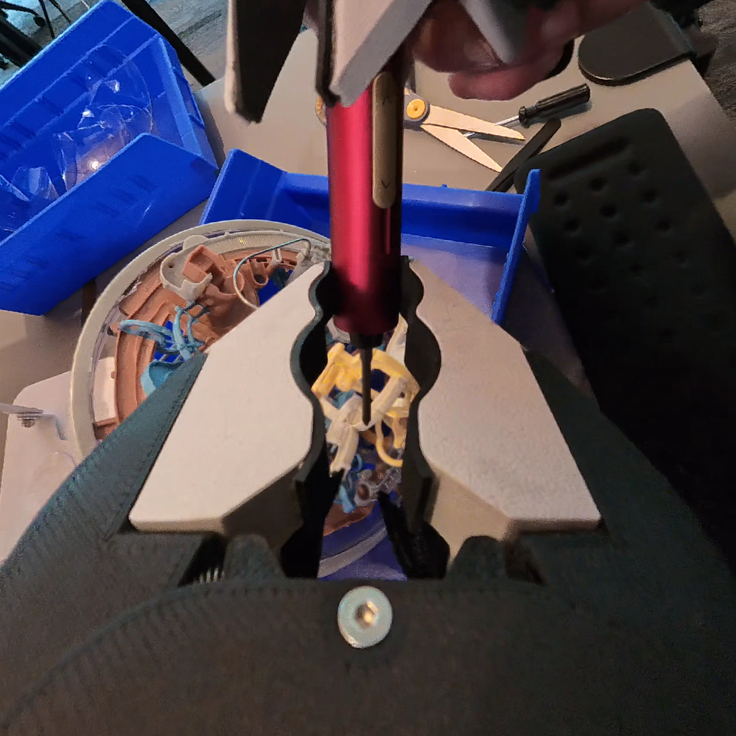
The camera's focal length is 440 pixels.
### Find which of the point at (x=204, y=447) and the small black screwdriver located at (x=554, y=104) lies farther from the camera.
The small black screwdriver located at (x=554, y=104).

### Distance of the point at (x=313, y=149) from the lens (cm)?
About 40.0 cm.

### Tell me: the point at (x=268, y=371) or the point at (x=33, y=4), which is nearer the camera?
The point at (x=268, y=371).

